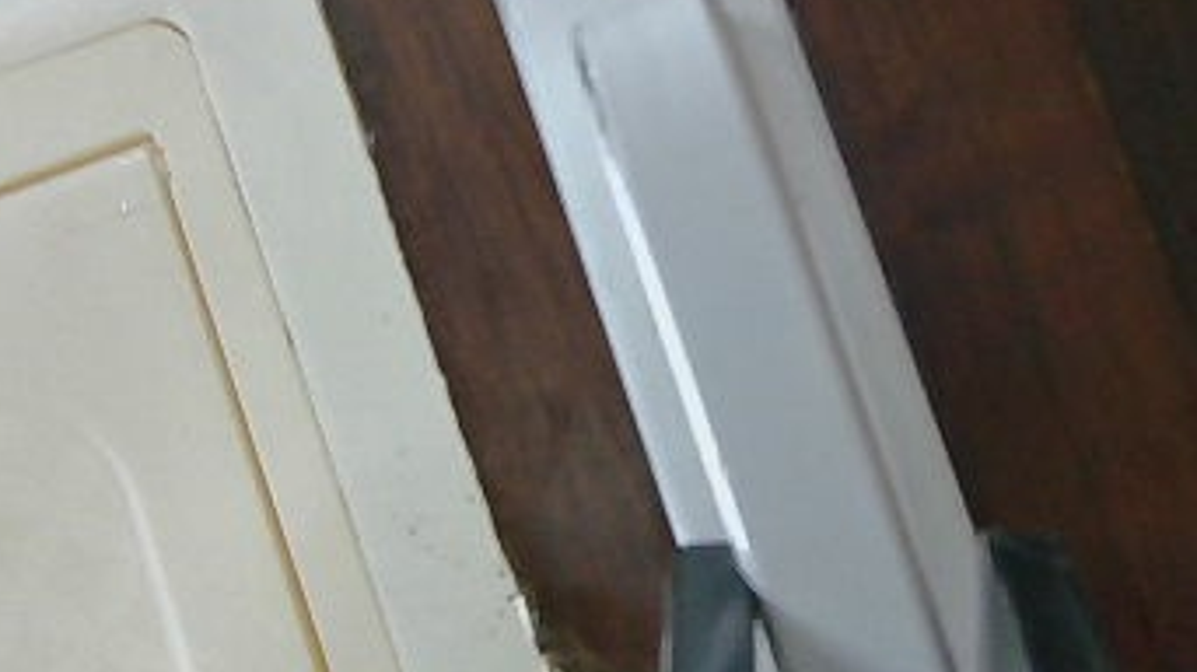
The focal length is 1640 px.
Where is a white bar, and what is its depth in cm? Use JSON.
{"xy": [729, 344], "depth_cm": 14.6}
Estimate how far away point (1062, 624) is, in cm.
13.1
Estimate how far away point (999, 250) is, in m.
0.180
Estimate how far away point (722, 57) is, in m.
0.149
